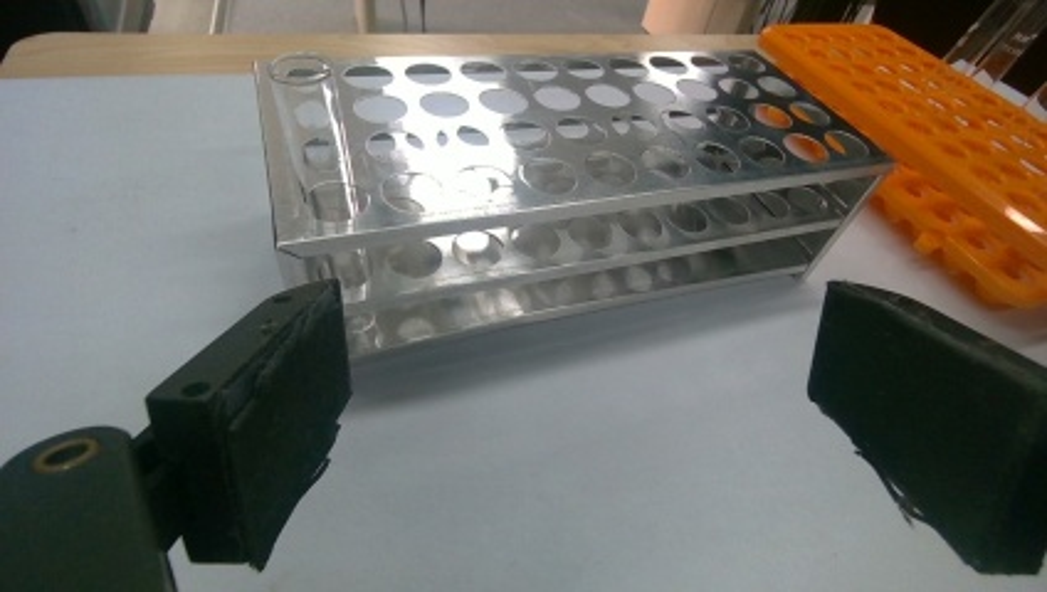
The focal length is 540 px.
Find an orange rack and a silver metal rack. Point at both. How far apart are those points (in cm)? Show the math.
Orange rack: pixel (964, 191), depth ≈ 27.6 cm
Silver metal rack: pixel (492, 181), depth ≈ 17.6 cm
Gap across the image ≈ 23.9 cm
Depth gap = 27.6 − 17.6 = 10.0 cm
Distance = √(gap across the image² + depth gap²) = √(23.9² + 10.0²) = 25.9 cm
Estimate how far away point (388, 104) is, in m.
0.196
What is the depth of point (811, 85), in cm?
34.6
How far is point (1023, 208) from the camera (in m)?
0.274
